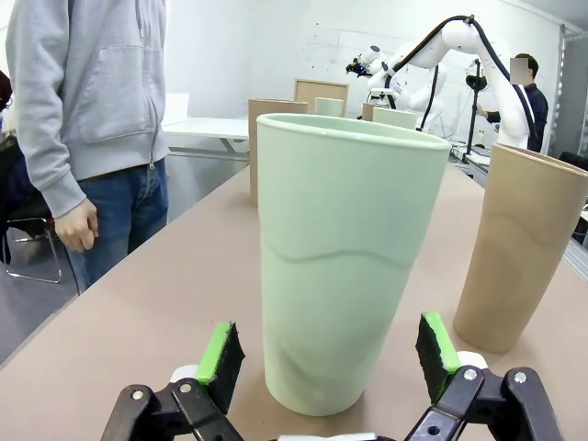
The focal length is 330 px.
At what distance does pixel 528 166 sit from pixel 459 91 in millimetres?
3647

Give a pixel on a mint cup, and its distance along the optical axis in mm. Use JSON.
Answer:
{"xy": [344, 266], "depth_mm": 126}

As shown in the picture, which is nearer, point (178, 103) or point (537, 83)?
point (178, 103)

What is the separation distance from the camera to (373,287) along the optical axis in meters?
0.13

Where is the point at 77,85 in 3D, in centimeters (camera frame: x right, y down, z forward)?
(-40.6, -26.5, 48.8)

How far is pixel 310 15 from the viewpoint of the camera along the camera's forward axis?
10.244ft

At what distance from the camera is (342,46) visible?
3238 mm

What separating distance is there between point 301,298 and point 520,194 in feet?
0.53

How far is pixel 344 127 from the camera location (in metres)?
0.19

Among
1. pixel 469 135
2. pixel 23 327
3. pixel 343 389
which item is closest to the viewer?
pixel 343 389

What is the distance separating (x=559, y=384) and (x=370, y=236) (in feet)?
0.77

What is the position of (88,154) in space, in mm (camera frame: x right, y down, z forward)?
(-402, -143, 552)

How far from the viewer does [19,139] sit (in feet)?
1.41

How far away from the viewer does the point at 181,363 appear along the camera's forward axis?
0.21 meters

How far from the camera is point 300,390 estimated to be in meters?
0.17

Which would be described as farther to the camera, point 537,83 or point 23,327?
point 537,83

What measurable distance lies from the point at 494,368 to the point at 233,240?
30.9 cm

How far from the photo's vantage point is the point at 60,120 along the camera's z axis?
475mm
